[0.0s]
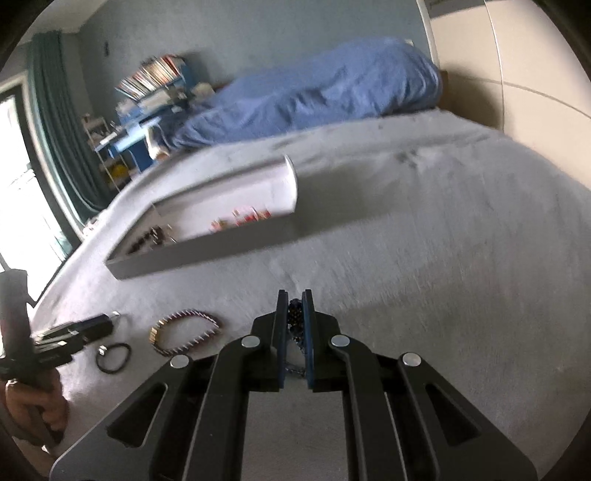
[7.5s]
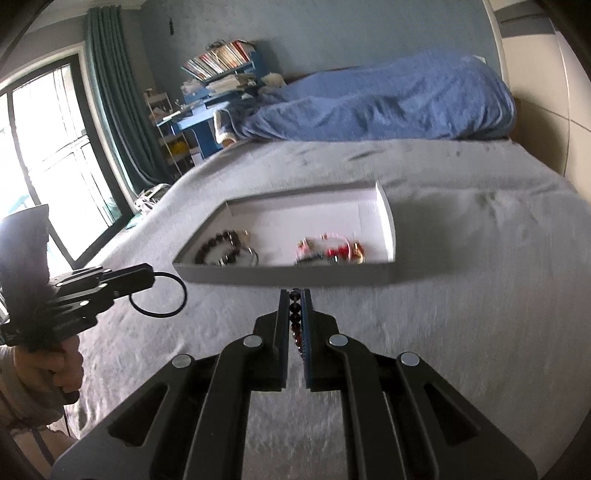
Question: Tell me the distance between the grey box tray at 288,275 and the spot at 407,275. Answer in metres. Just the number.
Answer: 0.132

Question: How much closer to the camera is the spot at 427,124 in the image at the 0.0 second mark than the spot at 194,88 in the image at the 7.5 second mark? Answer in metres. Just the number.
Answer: 0.956

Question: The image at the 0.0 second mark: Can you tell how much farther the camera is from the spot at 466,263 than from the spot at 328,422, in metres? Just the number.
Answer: 0.056

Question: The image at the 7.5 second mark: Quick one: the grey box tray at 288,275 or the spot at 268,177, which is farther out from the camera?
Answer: spot at 268,177

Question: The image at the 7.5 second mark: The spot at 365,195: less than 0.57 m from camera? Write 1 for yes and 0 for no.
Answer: 1

